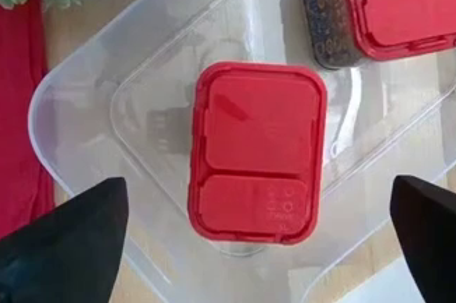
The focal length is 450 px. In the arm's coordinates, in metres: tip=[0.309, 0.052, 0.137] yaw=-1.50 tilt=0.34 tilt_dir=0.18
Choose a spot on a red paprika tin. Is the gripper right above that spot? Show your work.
Red paprika tin: pixel (258, 120)
Going straight down, the gripper lands at: (253, 163)
Gap right in the image ≈ 0.001 m
Gap up in the image ≈ 0.016 m
Image right, in the arm's axes = (cos(yaw), sin(yaw)) = (cos(-1.50), sin(-1.50)) = (0.071, -0.997)
Image up, in the arm's axes = (-sin(yaw), cos(yaw)) = (0.997, 0.071)
Move = gap right · image right + gap up · image up = 0.001 · (0.071, -0.997) + 0.016 · (0.997, 0.071) = (0.016, 0.000) m
Goal = tip + move = (0.309, 0.052) + (0.016, 0.000) = (0.325, 0.052) m
Length of the move = √(0.016² + 0.000²) = 0.016 m
Lined up (within 0.02 m)? 0.016 < 0.02, so yes
